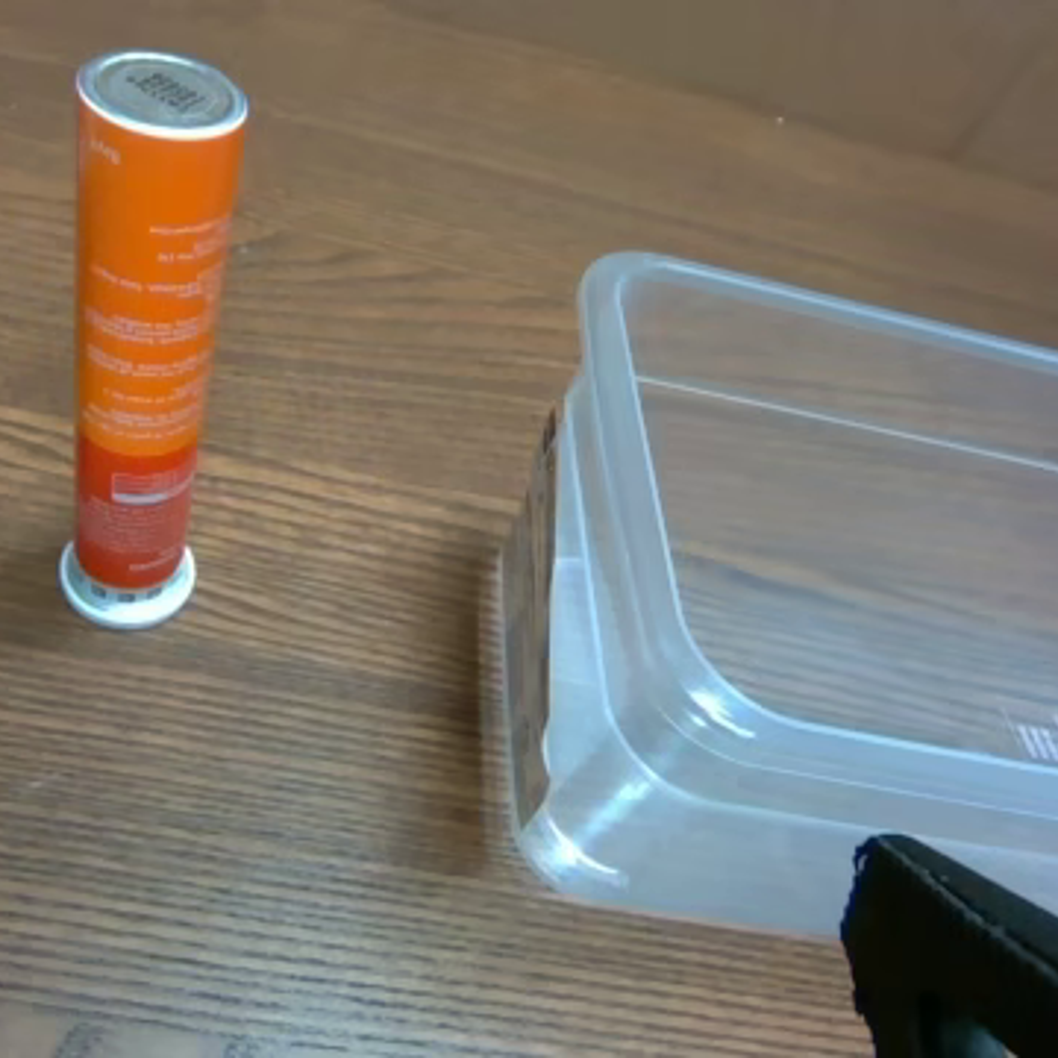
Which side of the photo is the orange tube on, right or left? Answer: Left.
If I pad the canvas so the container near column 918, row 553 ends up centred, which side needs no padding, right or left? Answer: Left.
